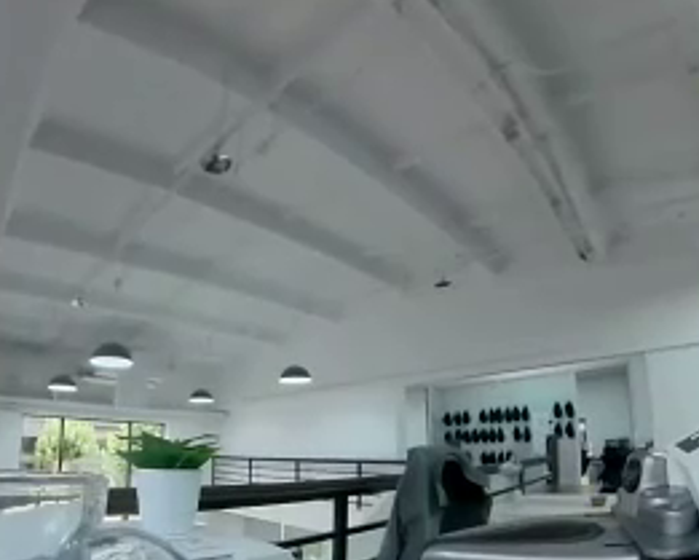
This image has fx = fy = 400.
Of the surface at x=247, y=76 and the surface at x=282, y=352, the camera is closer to the surface at x=247, y=76.
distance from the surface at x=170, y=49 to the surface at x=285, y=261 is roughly 3.48 m
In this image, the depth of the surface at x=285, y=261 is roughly 5.70 m.
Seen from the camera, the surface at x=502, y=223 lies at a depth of 5.34 m.
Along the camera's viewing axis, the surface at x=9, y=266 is 4.15 m out.
